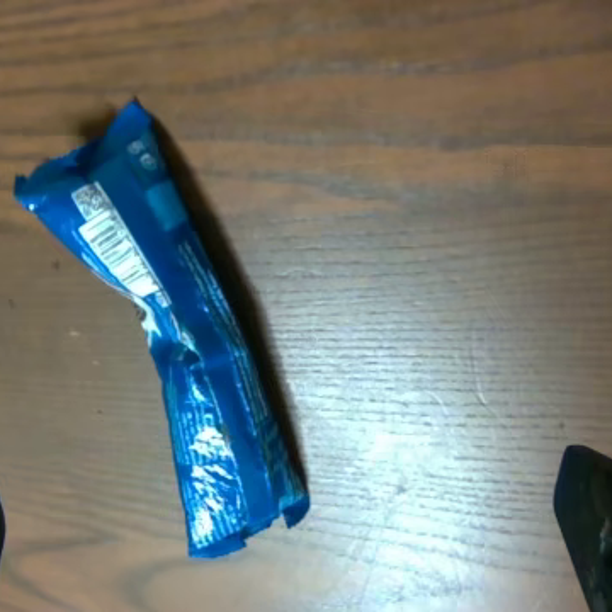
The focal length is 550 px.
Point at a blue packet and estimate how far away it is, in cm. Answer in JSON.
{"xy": [99, 192], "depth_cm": 20.6}
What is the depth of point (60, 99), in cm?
23.6
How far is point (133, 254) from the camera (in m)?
0.21
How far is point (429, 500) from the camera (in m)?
0.25
